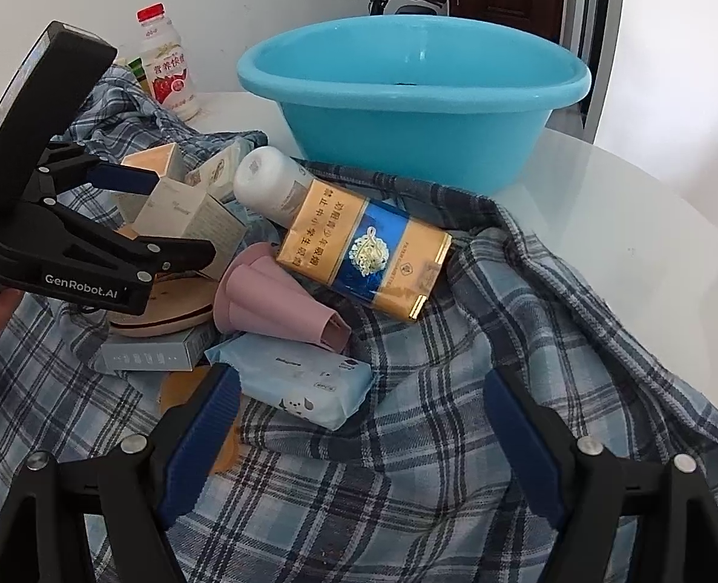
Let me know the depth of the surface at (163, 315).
around 7.3 inches
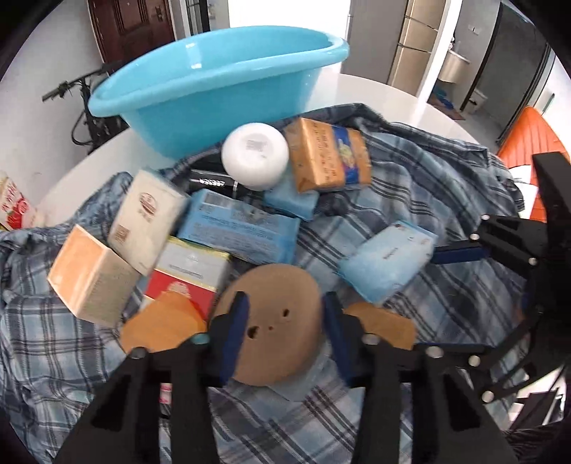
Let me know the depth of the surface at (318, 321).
around 4.3 inches
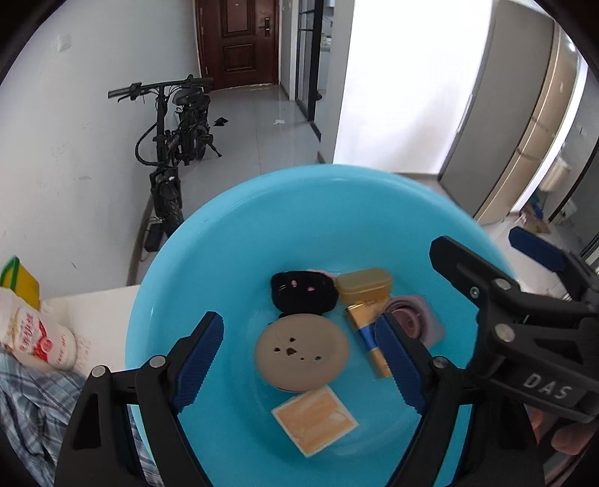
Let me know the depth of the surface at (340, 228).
around 8.9 inches
